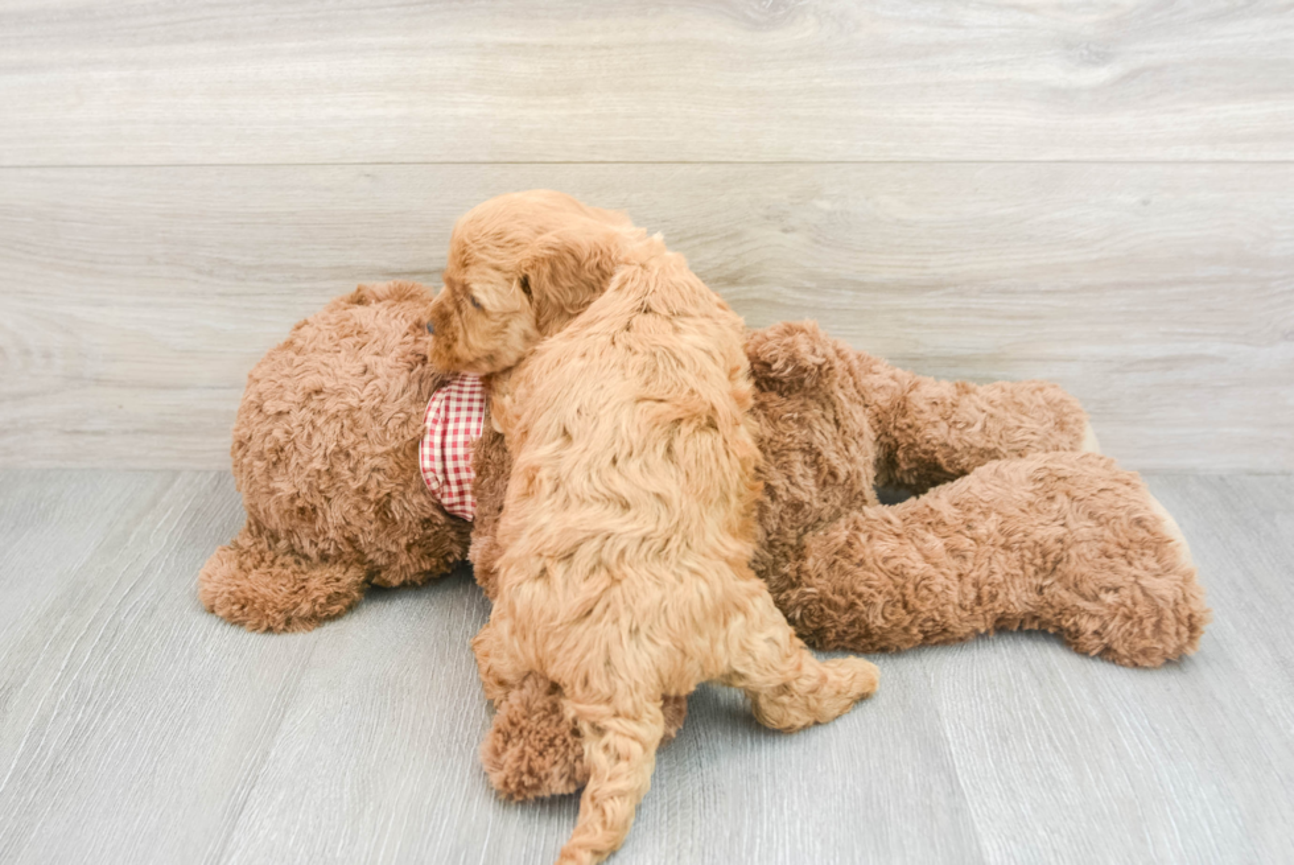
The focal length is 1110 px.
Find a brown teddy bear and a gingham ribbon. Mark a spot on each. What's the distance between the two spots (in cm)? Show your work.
Brown teddy bear: pixel (810, 513), depth: about 61.2 cm
Gingham ribbon: pixel (452, 443), depth: about 60.9 cm
Difference across the image: about 20.1 cm
Depth difference = 61.2 - 60.9 = 0.3 cm
Total distance = sqrt(difference across the image^2 + depth difference^2) = sqrt(20.1^2 + 0.3^2) = 20.1 cm
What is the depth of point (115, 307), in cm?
74.3
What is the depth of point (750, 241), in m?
0.69
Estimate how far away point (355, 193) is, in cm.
69.2
